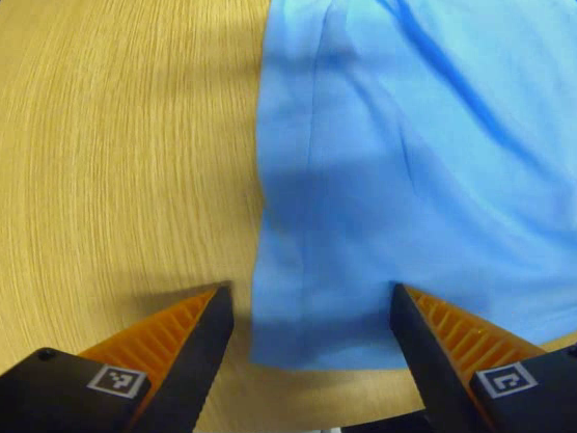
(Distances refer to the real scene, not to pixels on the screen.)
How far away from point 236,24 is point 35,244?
8.06 inches

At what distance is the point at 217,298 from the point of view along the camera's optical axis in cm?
14.6

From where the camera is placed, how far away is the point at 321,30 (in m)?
0.166

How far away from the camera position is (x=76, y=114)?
174 millimetres

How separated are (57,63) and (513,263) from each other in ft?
1.103

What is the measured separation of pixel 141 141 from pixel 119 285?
0.089m

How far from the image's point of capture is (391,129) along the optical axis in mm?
153

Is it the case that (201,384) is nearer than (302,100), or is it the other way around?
(201,384)

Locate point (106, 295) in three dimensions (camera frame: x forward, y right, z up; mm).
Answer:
(156, -97, -52)

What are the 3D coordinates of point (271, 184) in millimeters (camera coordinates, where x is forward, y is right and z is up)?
(158, -8, 17)

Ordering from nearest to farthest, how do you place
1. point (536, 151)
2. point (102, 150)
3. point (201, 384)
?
point (201, 384)
point (536, 151)
point (102, 150)

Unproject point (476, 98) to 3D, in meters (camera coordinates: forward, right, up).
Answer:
(0.147, 0.102, 0.069)

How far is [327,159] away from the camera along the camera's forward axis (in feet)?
0.507

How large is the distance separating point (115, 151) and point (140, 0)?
15.1 cm

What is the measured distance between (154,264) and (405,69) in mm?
178

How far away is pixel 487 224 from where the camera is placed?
14.3cm

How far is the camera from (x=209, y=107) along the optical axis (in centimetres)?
16.7

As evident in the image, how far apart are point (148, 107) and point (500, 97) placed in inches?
7.95

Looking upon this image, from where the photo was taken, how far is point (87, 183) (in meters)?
0.166

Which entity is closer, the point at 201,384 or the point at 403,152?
the point at 201,384

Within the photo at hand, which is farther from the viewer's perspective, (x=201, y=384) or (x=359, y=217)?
(x=359, y=217)

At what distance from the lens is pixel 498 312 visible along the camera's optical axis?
137 mm

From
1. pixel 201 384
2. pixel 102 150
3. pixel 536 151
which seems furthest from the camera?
pixel 102 150
